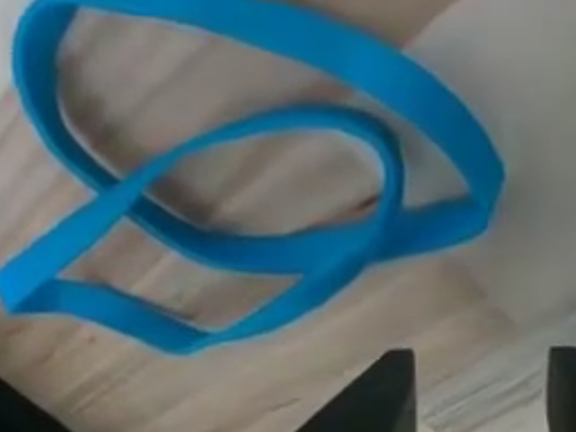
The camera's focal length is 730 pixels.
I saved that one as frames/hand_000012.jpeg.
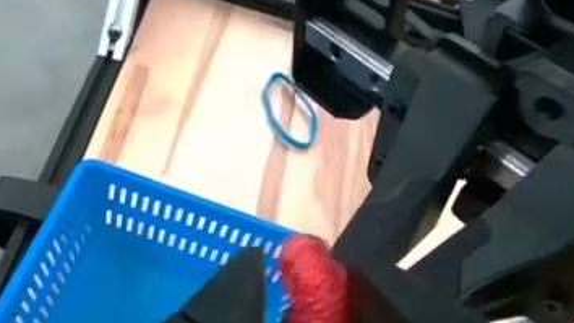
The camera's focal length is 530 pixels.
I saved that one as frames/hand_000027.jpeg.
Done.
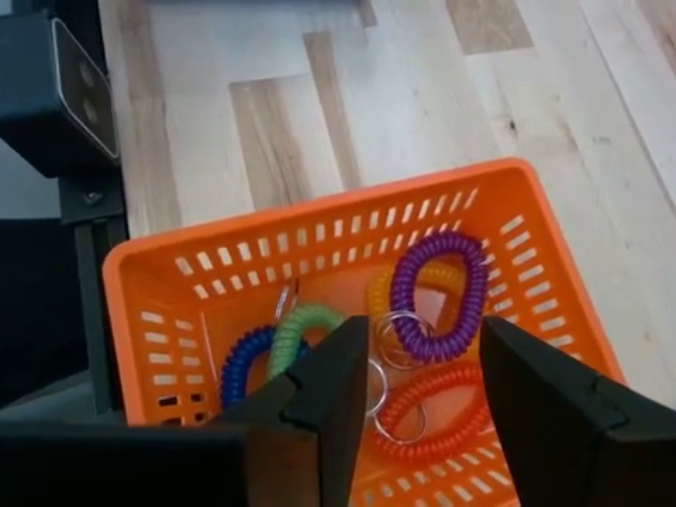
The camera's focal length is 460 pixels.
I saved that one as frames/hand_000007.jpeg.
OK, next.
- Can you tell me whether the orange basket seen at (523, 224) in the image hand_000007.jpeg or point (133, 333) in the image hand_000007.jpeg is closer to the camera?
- Depth-wise, of the orange basket seen at (523, 224) in the image hand_000007.jpeg and point (133, 333) in the image hand_000007.jpeg, the nearer is point (133, 333) in the image hand_000007.jpeg.
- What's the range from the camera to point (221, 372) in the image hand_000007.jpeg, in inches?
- The distance from the camera to point (221, 372) in the image hand_000007.jpeg is 7.5 inches.
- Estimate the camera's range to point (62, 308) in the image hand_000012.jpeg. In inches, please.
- Point (62, 308) in the image hand_000012.jpeg appears at a camera distance of 5.5 inches.
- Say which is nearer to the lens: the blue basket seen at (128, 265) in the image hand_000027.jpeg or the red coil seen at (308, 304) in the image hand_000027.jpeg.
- Of the blue basket seen at (128, 265) in the image hand_000027.jpeg and the red coil seen at (308, 304) in the image hand_000027.jpeg, the one in front from the camera's view is the red coil.
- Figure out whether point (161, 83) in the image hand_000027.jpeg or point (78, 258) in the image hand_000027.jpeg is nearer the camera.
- Of the two, point (78, 258) in the image hand_000027.jpeg and point (161, 83) in the image hand_000027.jpeg, the one nearest the camera is point (78, 258) in the image hand_000027.jpeg.
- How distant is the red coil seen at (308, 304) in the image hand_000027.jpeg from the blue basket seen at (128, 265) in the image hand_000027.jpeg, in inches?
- The actual distance between the blue basket seen at (128, 265) in the image hand_000027.jpeg and the red coil seen at (308, 304) in the image hand_000027.jpeg is close to 9.9 inches.
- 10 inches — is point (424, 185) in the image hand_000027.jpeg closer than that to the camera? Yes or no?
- Yes
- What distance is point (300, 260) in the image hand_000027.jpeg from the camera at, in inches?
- The camera is separated from point (300, 260) in the image hand_000027.jpeg by 4.0 inches.
